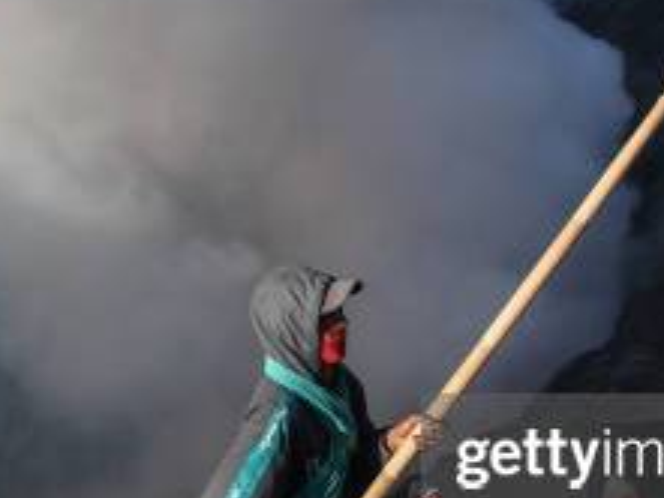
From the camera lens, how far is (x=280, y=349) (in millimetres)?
3318

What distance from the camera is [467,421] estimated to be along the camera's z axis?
19.3 metres

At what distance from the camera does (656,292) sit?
22385 millimetres

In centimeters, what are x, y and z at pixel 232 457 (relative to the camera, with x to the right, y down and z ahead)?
(-26, 55, 327)

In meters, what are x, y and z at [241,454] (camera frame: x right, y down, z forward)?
(-0.24, 0.54, 3.25)

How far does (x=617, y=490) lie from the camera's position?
8.95 meters

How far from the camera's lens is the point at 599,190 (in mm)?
4063

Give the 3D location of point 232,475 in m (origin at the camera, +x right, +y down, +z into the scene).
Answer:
(-0.26, 0.59, 3.24)

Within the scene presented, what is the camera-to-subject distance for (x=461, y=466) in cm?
1778

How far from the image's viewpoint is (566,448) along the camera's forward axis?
18274mm

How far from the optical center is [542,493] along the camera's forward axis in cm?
1650

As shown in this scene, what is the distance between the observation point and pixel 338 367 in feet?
11.2
